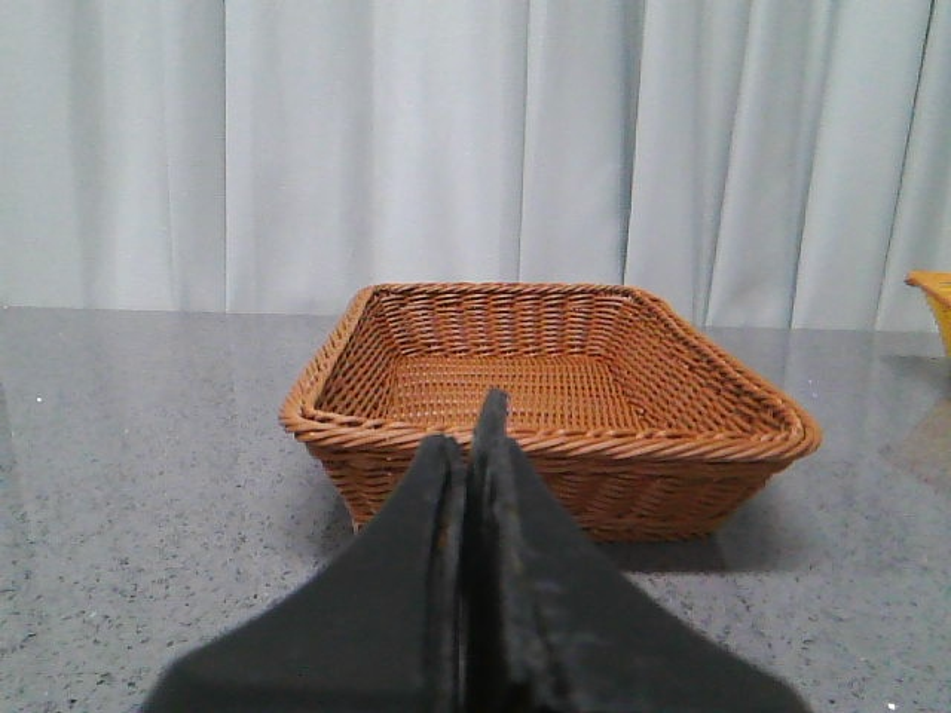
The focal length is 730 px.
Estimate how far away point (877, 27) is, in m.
0.74
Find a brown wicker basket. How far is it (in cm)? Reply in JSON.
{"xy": [549, 446], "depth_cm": 29.9}
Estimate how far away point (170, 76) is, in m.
0.73
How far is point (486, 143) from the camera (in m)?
0.76
